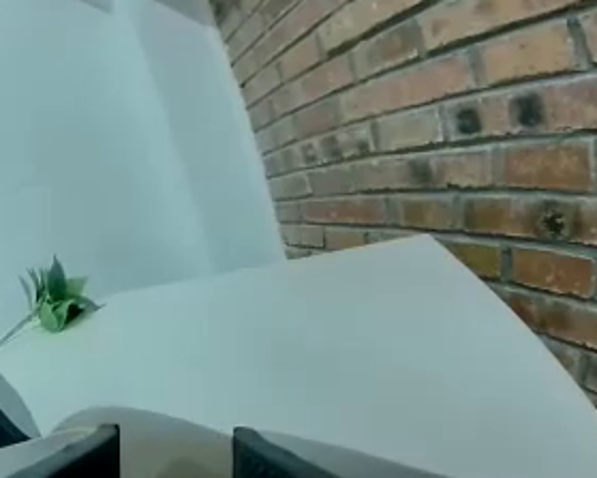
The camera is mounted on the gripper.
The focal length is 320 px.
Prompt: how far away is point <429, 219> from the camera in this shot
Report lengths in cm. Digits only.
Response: 51.2

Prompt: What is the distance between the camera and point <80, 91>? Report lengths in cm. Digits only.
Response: 67.5

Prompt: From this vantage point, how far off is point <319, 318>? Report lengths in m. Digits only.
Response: 0.342

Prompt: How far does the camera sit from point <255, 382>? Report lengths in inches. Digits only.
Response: 9.9

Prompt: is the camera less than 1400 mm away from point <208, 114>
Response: yes

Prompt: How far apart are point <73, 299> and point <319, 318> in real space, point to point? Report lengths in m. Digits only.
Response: 0.451

